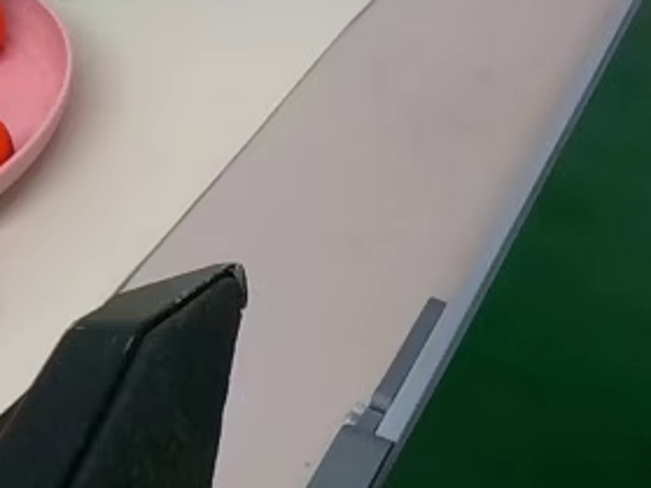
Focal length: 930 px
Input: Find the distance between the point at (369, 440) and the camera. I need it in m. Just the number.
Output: 0.219
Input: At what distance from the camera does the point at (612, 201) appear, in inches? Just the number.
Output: 10.6
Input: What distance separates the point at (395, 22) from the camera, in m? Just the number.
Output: 0.452
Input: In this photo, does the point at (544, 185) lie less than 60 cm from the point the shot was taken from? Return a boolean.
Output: true
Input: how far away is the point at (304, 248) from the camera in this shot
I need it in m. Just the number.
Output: 0.355
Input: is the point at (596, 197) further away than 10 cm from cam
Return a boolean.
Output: true
